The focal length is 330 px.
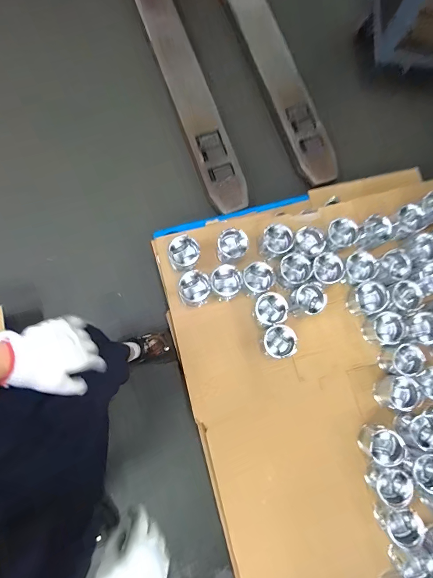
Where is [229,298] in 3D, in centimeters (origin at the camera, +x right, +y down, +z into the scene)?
(4.0, 3.1, 104.4)

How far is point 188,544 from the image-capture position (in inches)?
46.33

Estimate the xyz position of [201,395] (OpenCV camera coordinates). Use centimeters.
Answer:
(-4.7, 34.0, 106.8)

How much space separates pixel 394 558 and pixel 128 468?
87.1 centimetres

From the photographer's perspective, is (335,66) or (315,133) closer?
(315,133)

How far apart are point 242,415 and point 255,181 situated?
1.46 m

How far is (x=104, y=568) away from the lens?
423 mm

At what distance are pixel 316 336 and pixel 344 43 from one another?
1388 millimetres

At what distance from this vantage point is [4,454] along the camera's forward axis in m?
0.38

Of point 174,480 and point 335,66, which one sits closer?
point 174,480

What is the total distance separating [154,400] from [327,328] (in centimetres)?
70.0

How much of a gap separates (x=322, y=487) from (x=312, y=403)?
9.91 inches

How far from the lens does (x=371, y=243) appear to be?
40.86 inches

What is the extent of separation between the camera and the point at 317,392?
1001 mm

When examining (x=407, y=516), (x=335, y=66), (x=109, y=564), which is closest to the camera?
(x=109, y=564)

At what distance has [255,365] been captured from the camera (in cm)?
105.5

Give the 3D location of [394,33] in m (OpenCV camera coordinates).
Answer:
(0.659, -0.945, 1.241)

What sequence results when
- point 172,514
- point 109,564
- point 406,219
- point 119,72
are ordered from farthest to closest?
point 119,72
point 172,514
point 406,219
point 109,564

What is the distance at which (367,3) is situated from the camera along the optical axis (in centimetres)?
142.9

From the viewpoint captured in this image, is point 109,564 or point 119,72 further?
point 119,72

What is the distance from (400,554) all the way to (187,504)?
2.221ft

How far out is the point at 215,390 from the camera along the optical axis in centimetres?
106.4

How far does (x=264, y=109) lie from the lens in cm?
180.4
